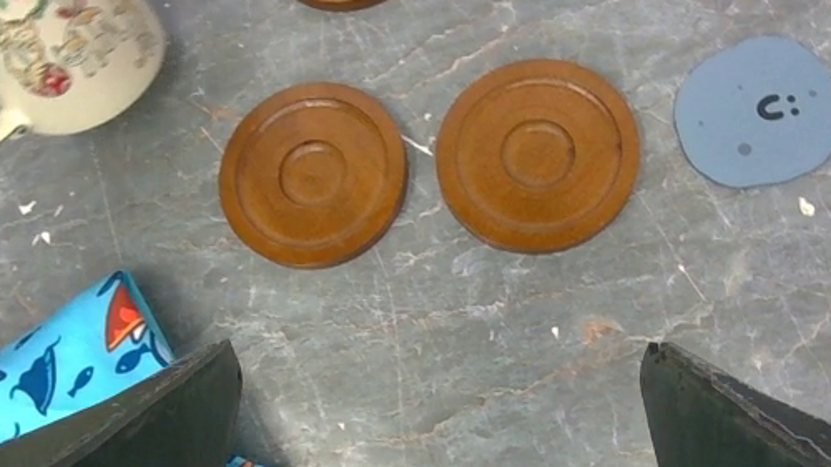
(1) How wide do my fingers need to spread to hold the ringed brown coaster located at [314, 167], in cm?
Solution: 10.9 centimeters.
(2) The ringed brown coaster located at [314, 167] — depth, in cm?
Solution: 41.0 centimeters.
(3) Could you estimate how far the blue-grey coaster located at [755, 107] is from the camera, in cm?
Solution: 38.2 centimeters.
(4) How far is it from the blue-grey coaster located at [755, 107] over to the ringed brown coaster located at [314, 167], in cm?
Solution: 24.3 centimeters.
